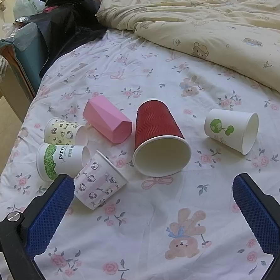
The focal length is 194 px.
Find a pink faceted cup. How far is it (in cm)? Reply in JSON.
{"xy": [108, 121], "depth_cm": 34.8}
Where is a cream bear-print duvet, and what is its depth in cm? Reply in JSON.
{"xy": [271, 37], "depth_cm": 45.9}
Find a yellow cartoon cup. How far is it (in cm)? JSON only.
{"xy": [64, 131], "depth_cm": 33.1}
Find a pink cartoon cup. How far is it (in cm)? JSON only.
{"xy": [100, 182], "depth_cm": 25.0}
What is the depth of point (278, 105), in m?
0.35
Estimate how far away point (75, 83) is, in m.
0.54
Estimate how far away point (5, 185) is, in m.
0.30
